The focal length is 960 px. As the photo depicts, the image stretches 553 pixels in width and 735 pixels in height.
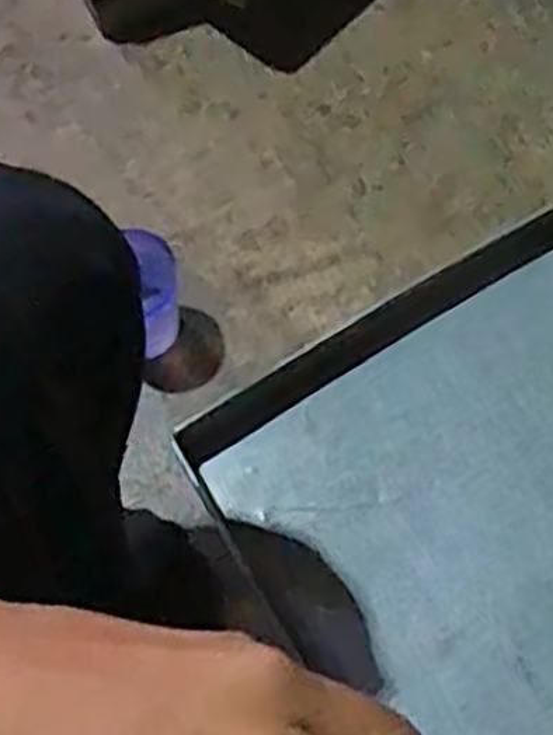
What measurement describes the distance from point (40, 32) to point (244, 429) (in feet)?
1.587

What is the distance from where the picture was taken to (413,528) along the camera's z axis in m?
0.756

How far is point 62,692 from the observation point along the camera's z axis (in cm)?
24.9

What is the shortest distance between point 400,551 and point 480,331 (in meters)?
0.197

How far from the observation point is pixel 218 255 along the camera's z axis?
33.46 inches

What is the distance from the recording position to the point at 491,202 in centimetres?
86.1

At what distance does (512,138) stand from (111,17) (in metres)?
0.420

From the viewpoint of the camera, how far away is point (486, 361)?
31.76 inches

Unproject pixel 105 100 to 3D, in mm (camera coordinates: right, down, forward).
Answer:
(-167, -263, 910)

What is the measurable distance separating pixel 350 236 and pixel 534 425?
0.225 metres

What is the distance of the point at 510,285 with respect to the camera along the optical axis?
0.831m

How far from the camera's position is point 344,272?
2.759 feet

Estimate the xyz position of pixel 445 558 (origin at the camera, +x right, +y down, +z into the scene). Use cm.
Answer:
(12.6, 13.9, 74.6)

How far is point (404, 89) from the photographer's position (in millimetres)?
914

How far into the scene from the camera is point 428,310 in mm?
822

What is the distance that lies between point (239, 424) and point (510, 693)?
27.2cm

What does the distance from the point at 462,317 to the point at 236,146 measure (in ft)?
0.883

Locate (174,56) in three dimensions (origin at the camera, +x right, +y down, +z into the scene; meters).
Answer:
(-0.103, -0.315, 0.936)
